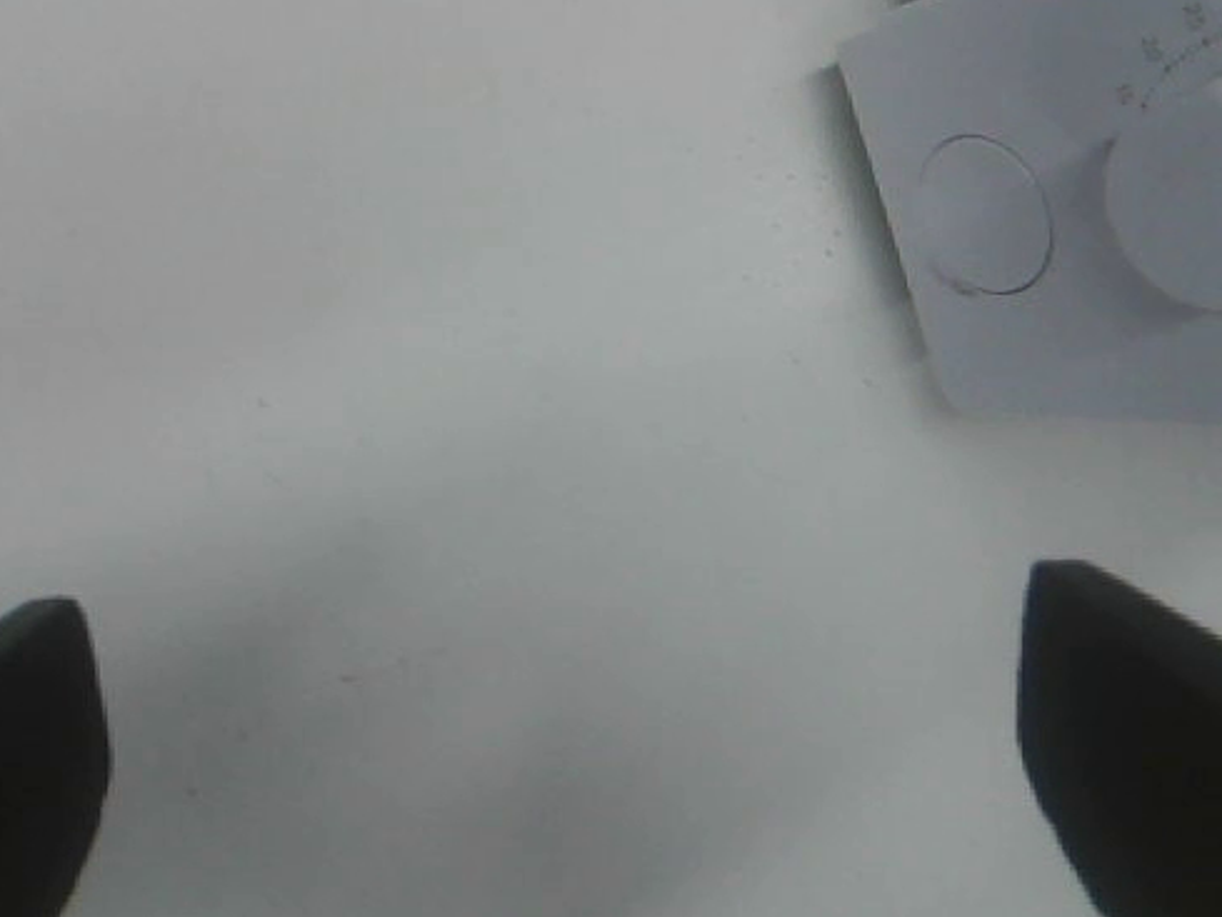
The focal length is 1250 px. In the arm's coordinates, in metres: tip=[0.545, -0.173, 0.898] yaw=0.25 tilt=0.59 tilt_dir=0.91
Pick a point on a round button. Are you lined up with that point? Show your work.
Round button: at (985, 213)
Spot straight below the gripper: (205, 498)
Gap right in the picture: about 0.142 m
Gap up in the picture: about 0.056 m
Picture right, in the arm's axes = (cos(yaw), sin(yaw)) = (cos(0.25), sin(0.25)) = (0.969, 0.247)
Picture up, in the arm's axes = (-sin(yaw), cos(yaw)) = (-0.247, 0.969)
Move = gap right * picture right + gap up * picture up = 0.142 * (0.969, 0.247) + 0.056 * (-0.247, 0.969) = (0.124, 0.089) m
New position = tip + move = (0.545, -0.173) + (0.124, 0.089) = (0.669, -0.084) m
Distance to move = sqrt(0.124^2 + 0.089^2) = 0.153 m
Lined up (within 0.02 m)? 0.153 >= 0.02, so no
